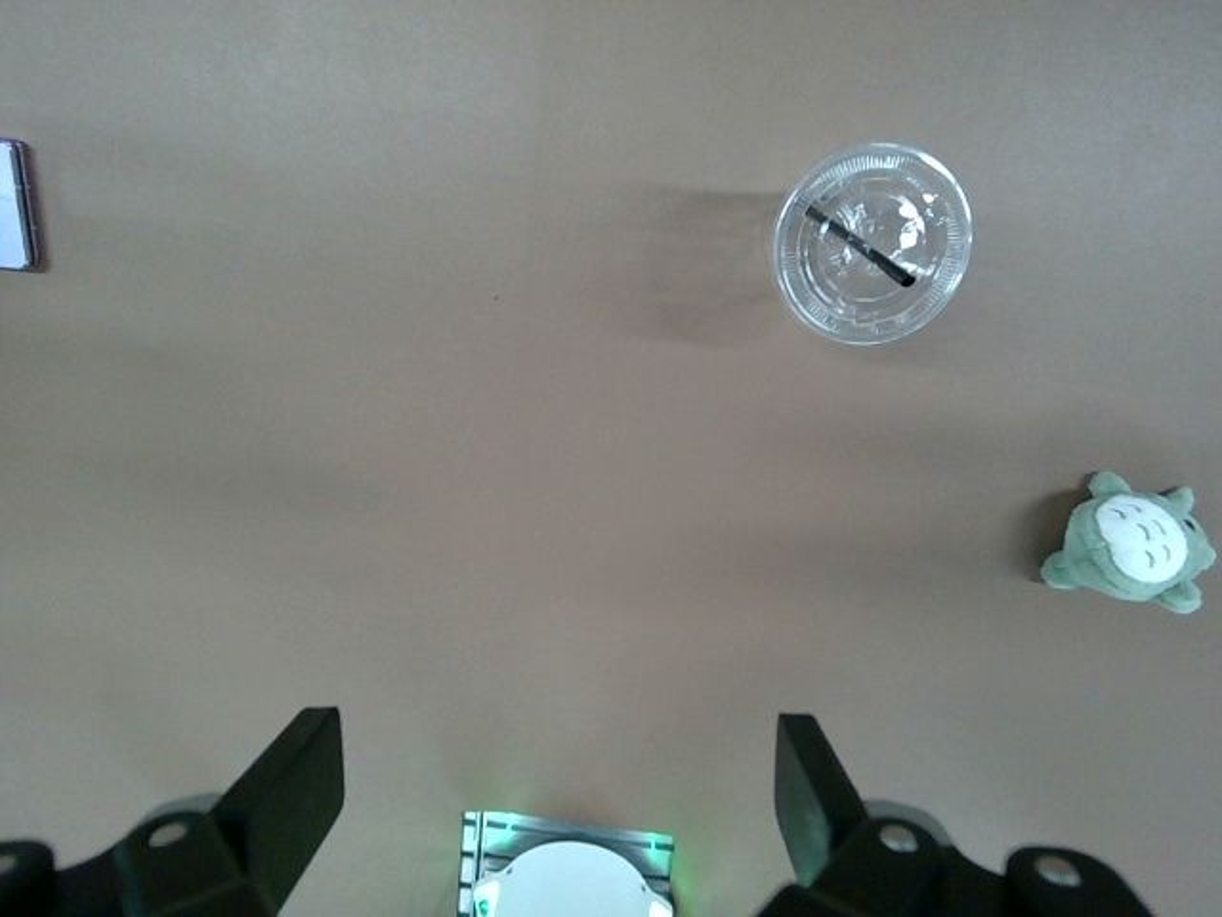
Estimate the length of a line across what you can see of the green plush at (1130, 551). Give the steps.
Real size ~ 7.5 cm
Edges: (1121, 598), (1142, 494)
Apparent size = sqrt((1142 - 1121)**2 + (598 - 494)**2) = 106 px
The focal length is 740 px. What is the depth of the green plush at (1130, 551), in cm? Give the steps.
Distance = focal length * real size / apparent size = 740 * 7.5 / 106 = 52.4 cm
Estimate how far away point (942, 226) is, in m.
0.366
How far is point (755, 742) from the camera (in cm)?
64.3
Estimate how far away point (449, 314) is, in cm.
53.3
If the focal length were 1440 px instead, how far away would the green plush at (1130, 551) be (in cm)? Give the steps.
Distance = focal length * real size / apparent size = 1440 * 7.5 / 106 = 101.9 cm
